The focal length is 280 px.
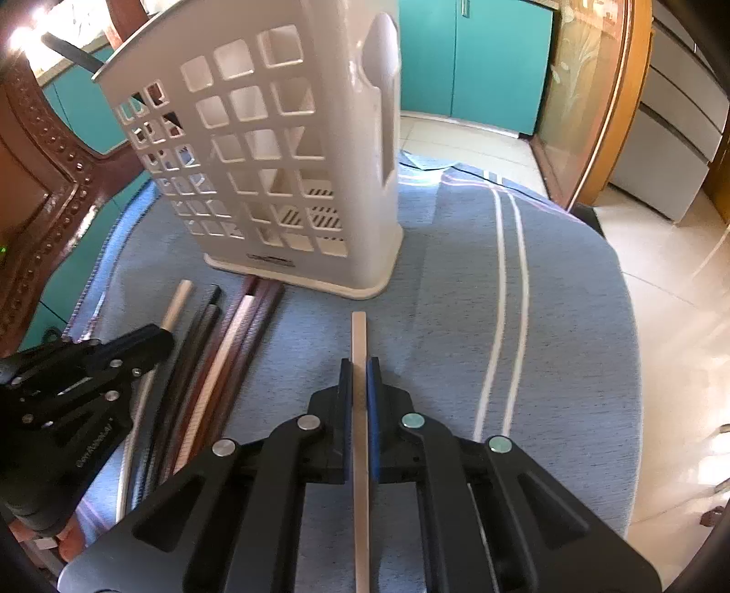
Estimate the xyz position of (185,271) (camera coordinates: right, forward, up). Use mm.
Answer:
(-123, 168, 17)

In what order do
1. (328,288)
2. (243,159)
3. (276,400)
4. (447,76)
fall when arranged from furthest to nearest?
(447,76) > (328,288) > (276,400) > (243,159)

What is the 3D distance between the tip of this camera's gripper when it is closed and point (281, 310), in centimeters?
5.5

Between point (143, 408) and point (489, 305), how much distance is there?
20.1 cm

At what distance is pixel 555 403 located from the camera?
98 mm

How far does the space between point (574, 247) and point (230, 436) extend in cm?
22.5

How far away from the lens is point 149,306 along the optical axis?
15.4 centimetres

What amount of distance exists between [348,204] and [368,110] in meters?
0.035

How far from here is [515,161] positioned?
0.949 m

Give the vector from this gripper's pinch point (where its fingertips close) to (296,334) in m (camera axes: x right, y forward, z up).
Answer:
(-0.034, 0.009, 0.017)

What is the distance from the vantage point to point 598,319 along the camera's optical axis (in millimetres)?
113

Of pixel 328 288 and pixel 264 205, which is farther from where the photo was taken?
pixel 328 288

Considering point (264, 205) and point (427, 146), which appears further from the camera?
point (427, 146)

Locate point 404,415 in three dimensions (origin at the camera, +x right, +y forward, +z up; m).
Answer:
(0.013, 0.079, -0.036)

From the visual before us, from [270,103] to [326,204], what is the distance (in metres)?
0.043

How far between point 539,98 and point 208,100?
1.402 meters

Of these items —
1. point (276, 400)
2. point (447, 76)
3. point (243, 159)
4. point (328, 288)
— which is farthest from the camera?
point (447, 76)

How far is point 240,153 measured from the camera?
9.0 centimetres

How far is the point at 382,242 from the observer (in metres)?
0.128

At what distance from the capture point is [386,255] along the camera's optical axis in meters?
0.142

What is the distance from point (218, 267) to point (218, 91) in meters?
0.120

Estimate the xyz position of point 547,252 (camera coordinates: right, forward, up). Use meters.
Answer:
(0.112, 0.142, 0.026)

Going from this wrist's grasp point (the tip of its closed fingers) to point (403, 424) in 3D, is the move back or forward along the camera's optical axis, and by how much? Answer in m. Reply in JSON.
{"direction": "back", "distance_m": 0.054}

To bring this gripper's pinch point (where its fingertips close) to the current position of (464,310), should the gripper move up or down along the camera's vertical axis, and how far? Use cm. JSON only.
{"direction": "up", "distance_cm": 2.9}

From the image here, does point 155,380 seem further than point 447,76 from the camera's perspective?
No

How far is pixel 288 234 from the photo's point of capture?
0.415ft

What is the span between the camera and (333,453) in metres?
0.067
